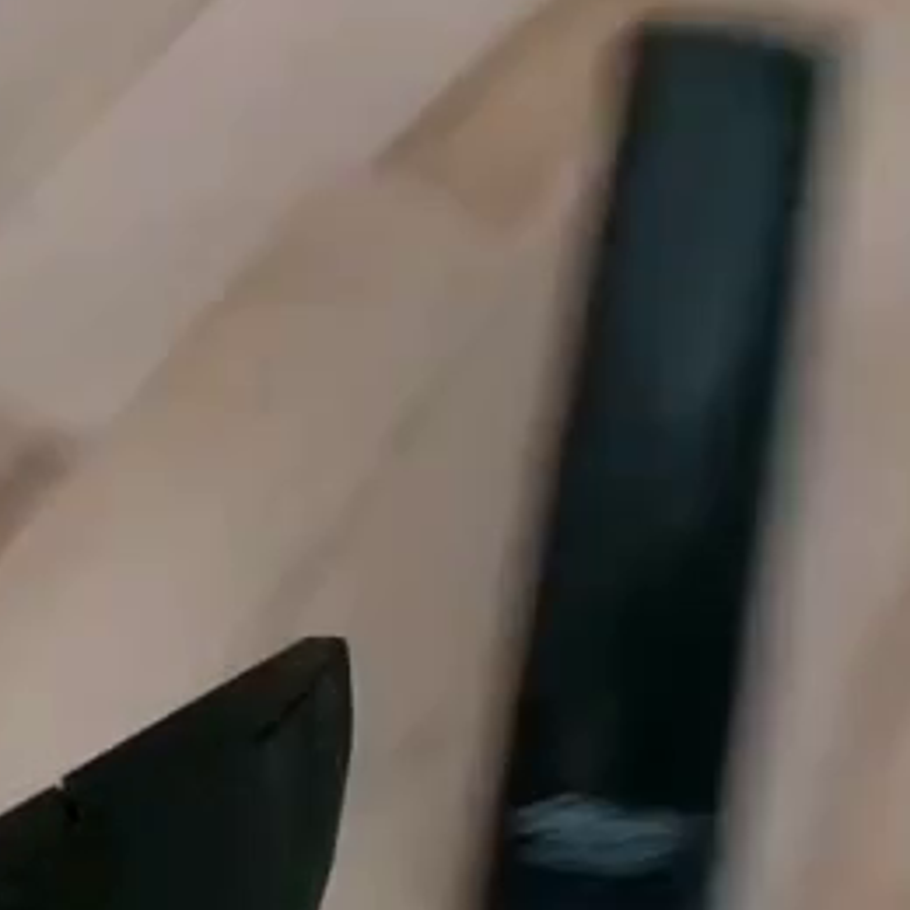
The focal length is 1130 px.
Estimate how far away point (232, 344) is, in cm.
20.1
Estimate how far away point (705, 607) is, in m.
0.132
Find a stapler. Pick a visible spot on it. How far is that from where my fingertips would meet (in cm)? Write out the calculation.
Where the fingertips would meet: at (689, 677), depth ≈ 10.9 cm
Stapler: at (663, 488), depth ≈ 13.5 cm
Ahead = object depth - fingertip depth = 13.5 - 10.9 = 2.6 cm
Right of the fingertips ≈ -0.1 cm
Down from the fingertips ≈ -1.8 cm
Total distance = √(ahead² + right² + down²) = √(2.6² + (-0.1)² + (-1.8)²) = 3.2 cm
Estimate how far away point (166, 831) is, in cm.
6.8
